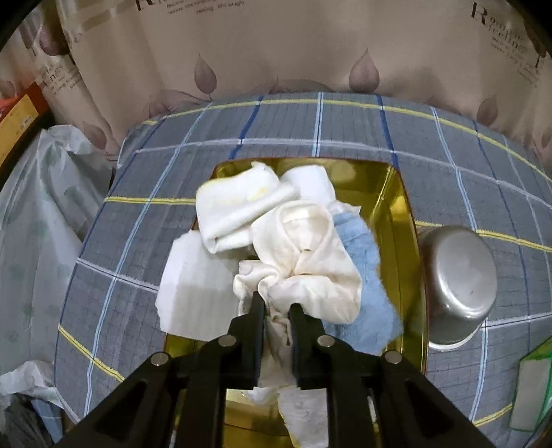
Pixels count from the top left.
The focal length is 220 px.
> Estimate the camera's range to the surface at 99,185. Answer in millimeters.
It's 583mm away.
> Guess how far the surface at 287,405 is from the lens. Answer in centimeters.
Somewhere near 9.7cm.
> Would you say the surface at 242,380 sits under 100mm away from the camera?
yes
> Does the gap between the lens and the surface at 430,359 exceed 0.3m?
no
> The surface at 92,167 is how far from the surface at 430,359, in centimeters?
~91.2cm
